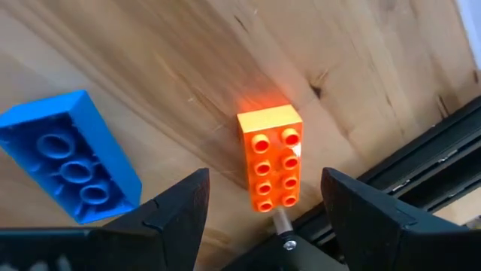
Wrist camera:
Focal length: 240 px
If the orange eight-stud brick at [272, 167] and the blue brick at [71, 153] were packed in a box in reverse order from how the photo shows them, which side would the orange eight-stud brick at [272, 167] be on, right or left?
1. right 2. left
2
An arrow in the image starts at the blue brick at [71, 153] and ends at the orange eight-stud brick at [272, 167]. Ignoring vertical movement, which way does it point, left or right?
1. left 2. right
2
